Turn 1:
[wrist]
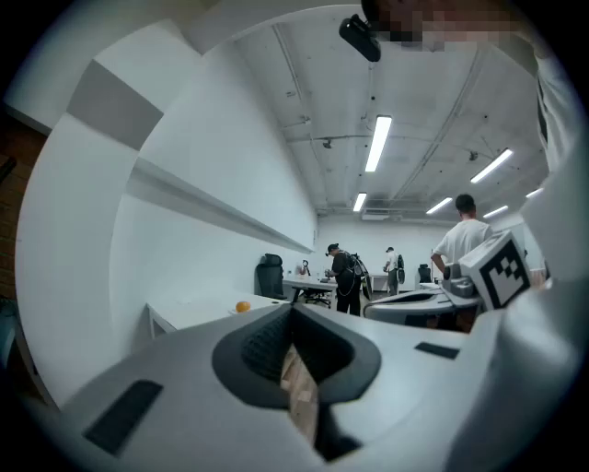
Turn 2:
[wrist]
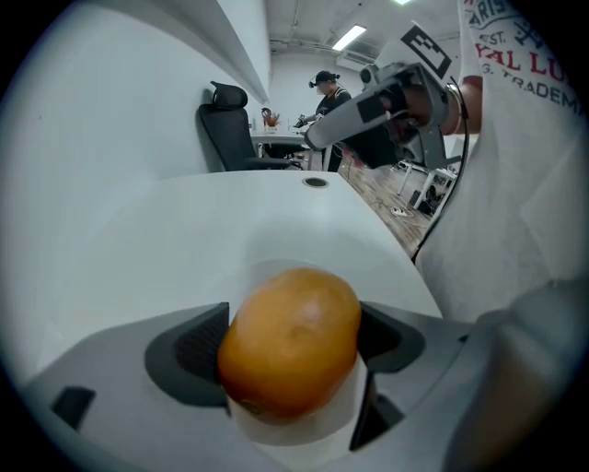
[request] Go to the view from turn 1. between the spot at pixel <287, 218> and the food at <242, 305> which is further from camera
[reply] the spot at pixel <287, 218>
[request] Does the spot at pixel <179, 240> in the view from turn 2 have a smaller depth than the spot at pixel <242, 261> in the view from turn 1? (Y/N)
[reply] Y
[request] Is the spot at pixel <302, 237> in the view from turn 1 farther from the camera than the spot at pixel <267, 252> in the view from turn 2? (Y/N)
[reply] Y
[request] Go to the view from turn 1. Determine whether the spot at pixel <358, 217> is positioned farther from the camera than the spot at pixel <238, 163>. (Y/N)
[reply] Y
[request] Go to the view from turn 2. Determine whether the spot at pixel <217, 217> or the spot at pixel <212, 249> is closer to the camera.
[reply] the spot at pixel <212, 249>
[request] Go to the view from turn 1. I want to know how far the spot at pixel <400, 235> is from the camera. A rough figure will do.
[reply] about 473cm
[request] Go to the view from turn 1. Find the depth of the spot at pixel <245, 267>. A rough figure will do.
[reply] about 148cm
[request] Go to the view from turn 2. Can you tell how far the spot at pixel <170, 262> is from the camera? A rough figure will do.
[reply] about 14cm
